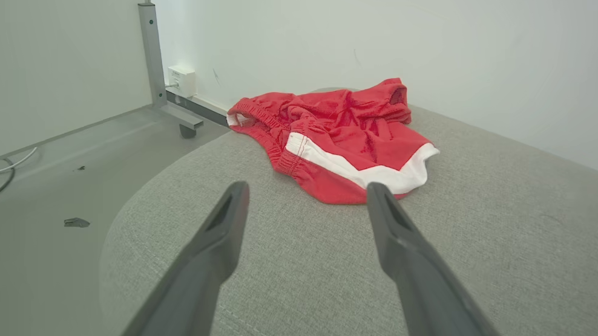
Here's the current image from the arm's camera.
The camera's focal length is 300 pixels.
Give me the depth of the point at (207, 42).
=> About 933 millimeters.
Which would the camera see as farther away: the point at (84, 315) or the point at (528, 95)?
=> The point at (528, 95).
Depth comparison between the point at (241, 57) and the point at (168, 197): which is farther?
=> The point at (241, 57).
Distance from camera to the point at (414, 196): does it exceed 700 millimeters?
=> Nope.
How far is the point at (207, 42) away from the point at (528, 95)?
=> About 863 millimeters.
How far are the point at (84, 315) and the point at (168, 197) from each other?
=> About 353 millimeters.
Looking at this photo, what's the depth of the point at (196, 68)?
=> About 999 millimeters.
